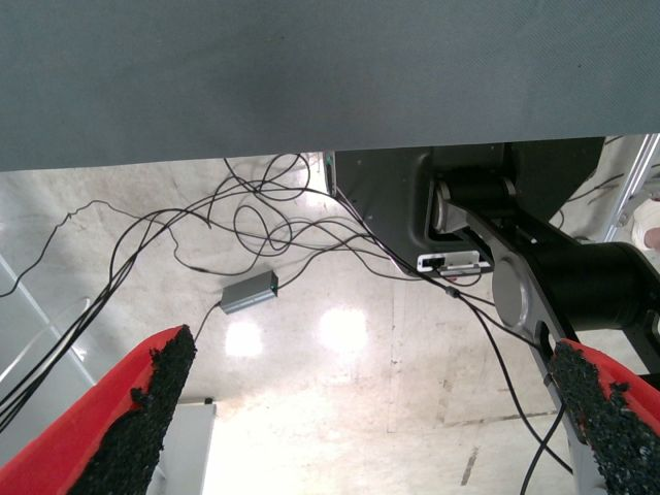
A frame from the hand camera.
What's the distance to the surface at <570, 222> from the camera position (feet)? Format: JSON
=> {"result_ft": 4.7}
What's the distance to the surface at <66, 91> from the camera position (feet)? Format: JSON
=> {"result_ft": 0.7}
What's the distance to the surface at <381, 416> from the camera position (feet)? Format: JSON
=> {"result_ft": 7.1}
What's the distance to the surface at <145, 318> from the camera position (feet)? Format: JSON
=> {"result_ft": 5.2}
